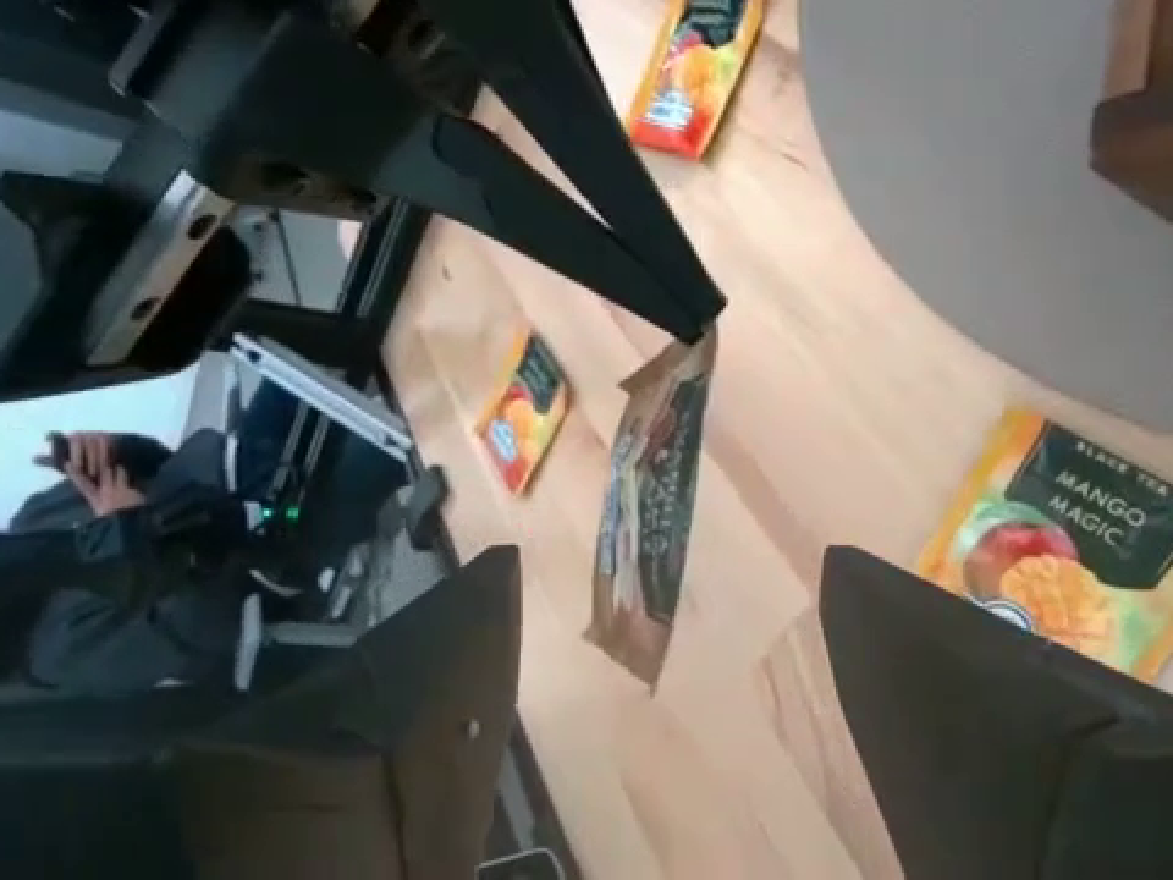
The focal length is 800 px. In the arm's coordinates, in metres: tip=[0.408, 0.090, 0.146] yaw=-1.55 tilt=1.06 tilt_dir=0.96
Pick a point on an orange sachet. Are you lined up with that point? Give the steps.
Orange sachet: at (1088, 551)
Spot straight below the gripper: (1149, 584)
Offset right in the picture ≈ -0.013 m
Offset up in the picture ≈ 0.008 m
Picture right, in the arm's axes = (cos(yaw), sin(yaw)) = (cos(-1.55), sin(-1.55)) = (0.021, -1.000)
Picture up, in the arm's axes = (-sin(yaw), cos(yaw)) = (1.000, 0.021)
Move = offset right × picture right + offset up × picture up = -0.013 × (0.021, -1.000) + 0.008 × (1.000, 0.021) = (0.008, 0.013) m
Goal = tip + move = (0.408, 0.090) + (0.008, 0.013) = (0.416, 0.103) m
Length of the move = √(0.008² + 0.013²) = 0.015 m
Lined up (within 0.02 m)? 0.015 < 0.02, so yes
